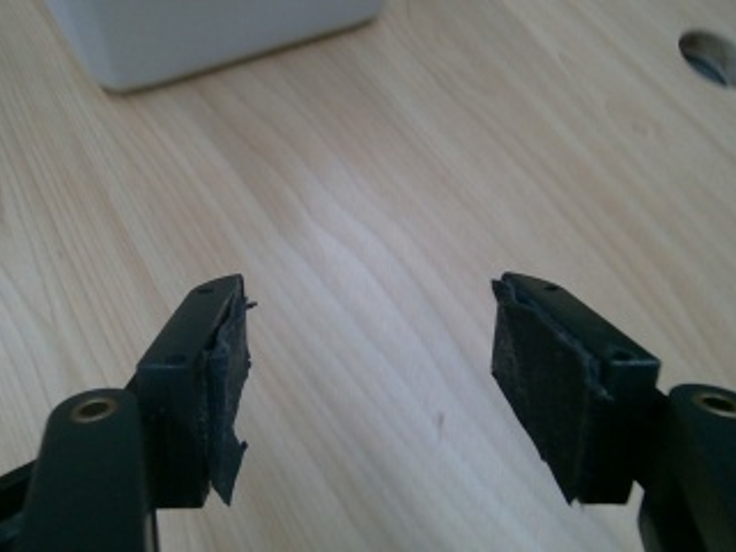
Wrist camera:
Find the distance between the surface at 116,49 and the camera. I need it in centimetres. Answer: The surface at 116,49 has a depth from the camera of 19 centimetres.
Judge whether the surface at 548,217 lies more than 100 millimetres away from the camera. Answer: yes
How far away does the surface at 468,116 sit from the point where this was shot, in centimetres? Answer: The surface at 468,116 is at a depth of 26 centimetres.
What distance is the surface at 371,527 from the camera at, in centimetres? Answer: Along the camera's viewing axis, the surface at 371,527 is 17 centimetres out.
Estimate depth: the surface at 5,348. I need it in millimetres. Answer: The estimated depth of the surface at 5,348 from the camera is 161 millimetres.
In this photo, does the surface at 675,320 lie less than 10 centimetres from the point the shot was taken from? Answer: no
